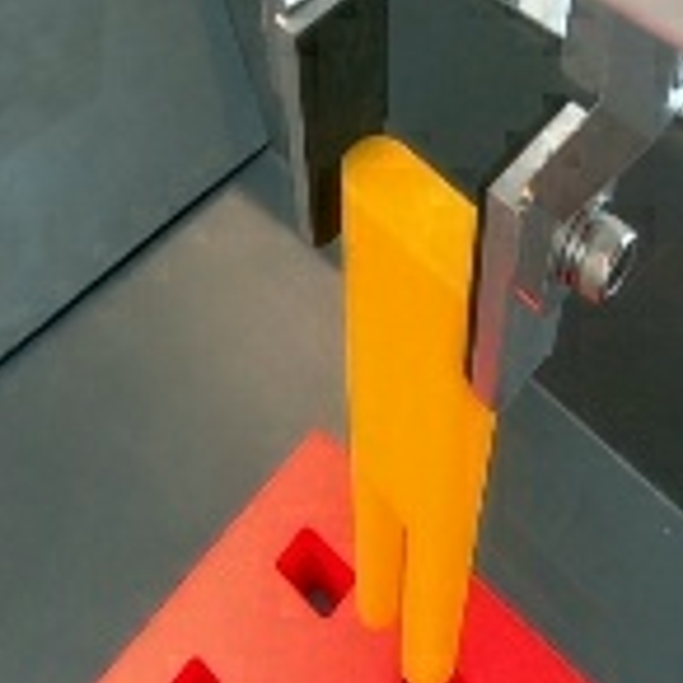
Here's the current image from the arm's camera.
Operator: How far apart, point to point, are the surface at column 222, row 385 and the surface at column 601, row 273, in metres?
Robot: I get 0.393 metres.
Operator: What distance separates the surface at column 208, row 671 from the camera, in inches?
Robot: It's roughly 13.4 inches from the lens.
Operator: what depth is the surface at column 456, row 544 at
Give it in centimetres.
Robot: The camera is 18.0 centimetres from the surface at column 456, row 544.
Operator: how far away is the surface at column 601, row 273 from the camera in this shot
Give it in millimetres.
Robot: Its depth is about 108 millimetres.
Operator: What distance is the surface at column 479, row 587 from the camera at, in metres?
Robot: Roughly 0.351 metres.
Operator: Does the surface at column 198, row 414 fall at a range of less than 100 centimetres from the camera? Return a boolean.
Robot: true
